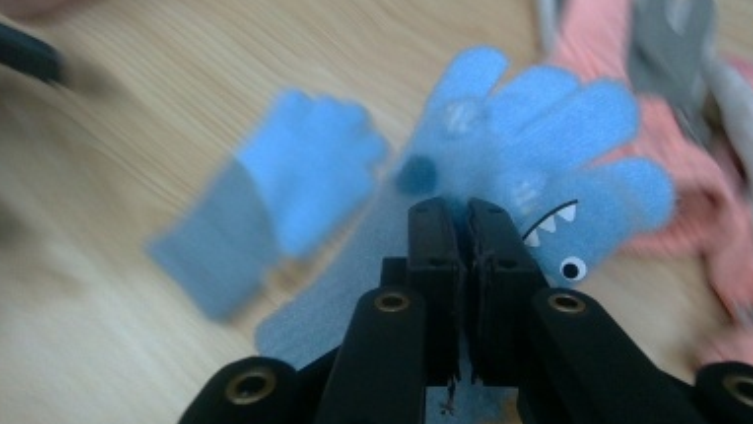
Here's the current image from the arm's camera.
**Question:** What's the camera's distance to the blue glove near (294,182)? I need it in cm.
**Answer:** 22.2 cm

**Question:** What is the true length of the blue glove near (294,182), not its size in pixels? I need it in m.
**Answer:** 0.133 m

